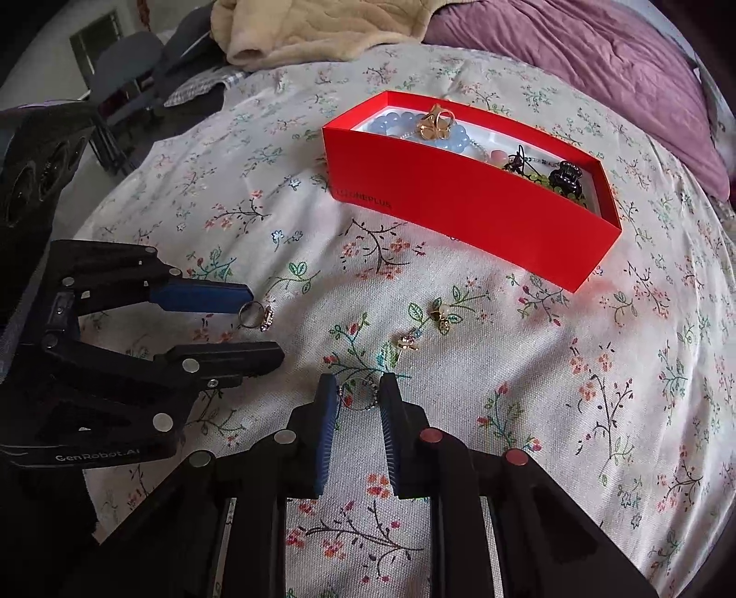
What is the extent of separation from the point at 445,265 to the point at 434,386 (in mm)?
68

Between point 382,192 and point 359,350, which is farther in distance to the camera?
point 382,192

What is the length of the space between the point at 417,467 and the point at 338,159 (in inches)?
6.69

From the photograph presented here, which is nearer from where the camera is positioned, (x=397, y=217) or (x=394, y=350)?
(x=394, y=350)

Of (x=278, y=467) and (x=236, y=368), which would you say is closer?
(x=278, y=467)

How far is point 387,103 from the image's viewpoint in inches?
7.43

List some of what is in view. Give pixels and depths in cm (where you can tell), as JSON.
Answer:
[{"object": "floral bedspread", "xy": [575, 391], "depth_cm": 10.9}, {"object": "small beaded ring", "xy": [361, 396]}]

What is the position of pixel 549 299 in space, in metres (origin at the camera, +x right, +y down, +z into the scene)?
(0.111, -0.006, 0.139)

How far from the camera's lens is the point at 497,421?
0.368ft

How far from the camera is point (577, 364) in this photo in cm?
11.4

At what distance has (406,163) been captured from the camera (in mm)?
140

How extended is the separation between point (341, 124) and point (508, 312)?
0.154 metres

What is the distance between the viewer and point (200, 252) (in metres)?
0.176

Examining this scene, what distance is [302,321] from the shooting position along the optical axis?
146 mm

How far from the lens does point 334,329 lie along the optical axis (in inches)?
5.59

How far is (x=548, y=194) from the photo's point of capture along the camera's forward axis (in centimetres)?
10.8

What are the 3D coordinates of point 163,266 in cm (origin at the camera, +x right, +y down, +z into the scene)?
(-10.7, -2.4, 12.6)

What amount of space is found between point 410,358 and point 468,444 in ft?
0.163
